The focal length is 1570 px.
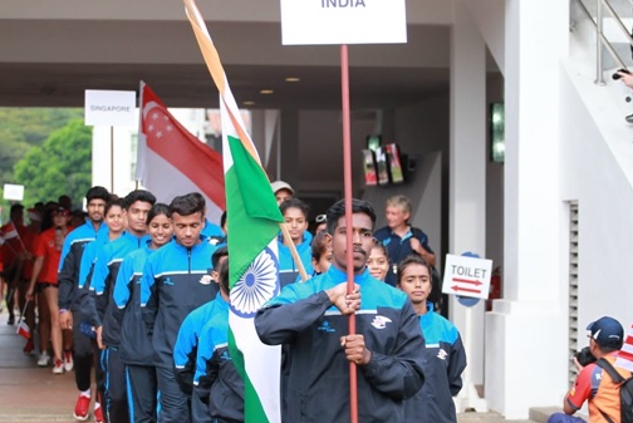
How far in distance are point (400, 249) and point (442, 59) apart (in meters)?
6.63

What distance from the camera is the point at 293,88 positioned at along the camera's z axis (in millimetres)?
23673

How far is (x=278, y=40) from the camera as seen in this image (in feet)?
62.6

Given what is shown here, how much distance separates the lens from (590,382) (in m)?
8.55

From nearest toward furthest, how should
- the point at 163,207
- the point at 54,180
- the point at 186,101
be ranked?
1. the point at 163,207
2. the point at 186,101
3. the point at 54,180

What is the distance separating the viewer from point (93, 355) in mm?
13525

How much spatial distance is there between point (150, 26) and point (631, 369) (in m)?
10.8

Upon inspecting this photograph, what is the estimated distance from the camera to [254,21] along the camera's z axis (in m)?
17.2

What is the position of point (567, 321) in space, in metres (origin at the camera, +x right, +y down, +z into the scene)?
(2.20, 0.97, 13.80)

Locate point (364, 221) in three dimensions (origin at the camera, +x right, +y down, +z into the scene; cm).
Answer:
(20, 4, 650)

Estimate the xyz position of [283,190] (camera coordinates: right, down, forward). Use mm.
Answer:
(-245, -157, 11599)

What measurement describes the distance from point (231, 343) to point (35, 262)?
1147 centimetres

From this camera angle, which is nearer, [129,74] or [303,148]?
[129,74]

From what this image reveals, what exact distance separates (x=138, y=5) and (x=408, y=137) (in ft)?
35.7

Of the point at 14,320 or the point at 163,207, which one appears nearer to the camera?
the point at 163,207

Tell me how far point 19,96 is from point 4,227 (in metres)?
2.78

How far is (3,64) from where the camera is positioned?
65.0ft

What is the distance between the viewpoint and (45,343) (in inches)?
773

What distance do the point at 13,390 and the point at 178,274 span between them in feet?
24.2

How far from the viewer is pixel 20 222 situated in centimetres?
2337

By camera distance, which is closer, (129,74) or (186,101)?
(129,74)

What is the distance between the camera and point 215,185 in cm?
1512

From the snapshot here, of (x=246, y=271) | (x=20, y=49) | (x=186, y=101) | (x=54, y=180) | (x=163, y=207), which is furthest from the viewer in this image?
(x=54, y=180)
